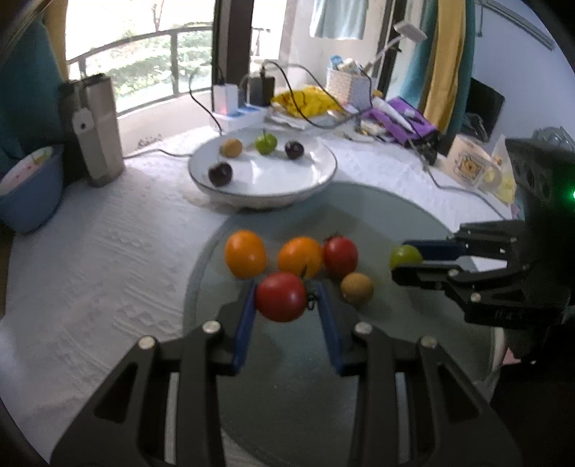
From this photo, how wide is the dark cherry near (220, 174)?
about 2.7 cm

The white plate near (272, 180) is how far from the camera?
about 25.4 cm

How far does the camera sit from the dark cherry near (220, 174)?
about 22.6 cm

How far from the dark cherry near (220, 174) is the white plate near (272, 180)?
about 6.2 cm

